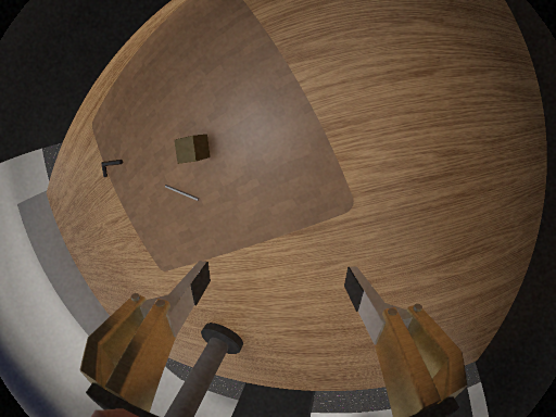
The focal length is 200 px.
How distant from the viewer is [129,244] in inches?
12.89

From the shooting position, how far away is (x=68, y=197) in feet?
1.240

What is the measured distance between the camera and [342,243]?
0.688 feet

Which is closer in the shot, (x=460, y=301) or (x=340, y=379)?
(x=460, y=301)

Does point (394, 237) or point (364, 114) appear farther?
point (394, 237)

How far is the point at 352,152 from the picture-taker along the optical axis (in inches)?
6.83

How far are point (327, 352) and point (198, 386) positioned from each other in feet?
0.771

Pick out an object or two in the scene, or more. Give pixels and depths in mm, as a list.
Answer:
- cube (191, 149): 184 mm
- hex key (109, 163): 254 mm

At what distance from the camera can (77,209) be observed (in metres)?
0.375

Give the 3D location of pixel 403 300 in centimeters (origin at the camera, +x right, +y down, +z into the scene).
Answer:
(16.9, 12.4, 21.7)

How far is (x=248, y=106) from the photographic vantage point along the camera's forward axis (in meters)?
0.181

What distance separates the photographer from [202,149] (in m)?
0.196

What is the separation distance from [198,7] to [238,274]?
14.08 inches

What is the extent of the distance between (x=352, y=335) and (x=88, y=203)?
62.1 cm

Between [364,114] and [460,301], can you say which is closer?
[364,114]

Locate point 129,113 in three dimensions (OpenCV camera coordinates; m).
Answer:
(-0.218, -0.139, 0.218)

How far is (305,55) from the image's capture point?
0.489 ft

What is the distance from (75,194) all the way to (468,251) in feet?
2.691
